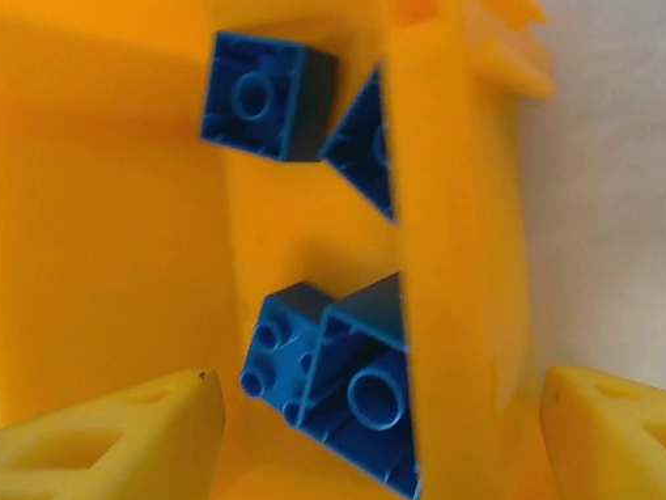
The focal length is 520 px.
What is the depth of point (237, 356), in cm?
17.2
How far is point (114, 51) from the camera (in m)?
0.129
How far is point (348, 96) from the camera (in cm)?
14.5
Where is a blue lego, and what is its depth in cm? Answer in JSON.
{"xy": [271, 87], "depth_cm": 13.1}
